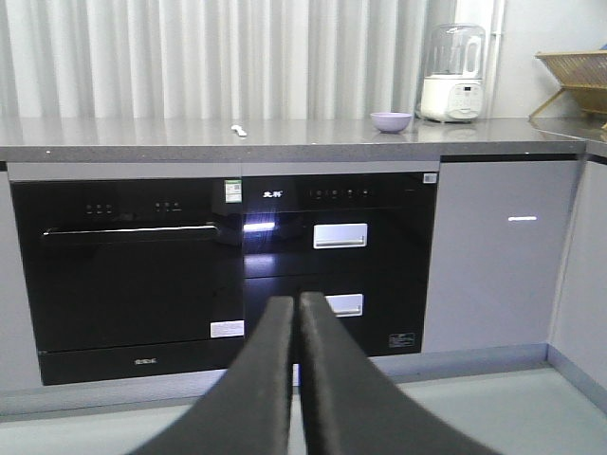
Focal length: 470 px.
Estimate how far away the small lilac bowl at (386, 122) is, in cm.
144.9
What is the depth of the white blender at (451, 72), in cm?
174.6
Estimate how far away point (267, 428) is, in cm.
6.5
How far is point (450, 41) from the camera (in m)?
1.792
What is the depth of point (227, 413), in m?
0.069
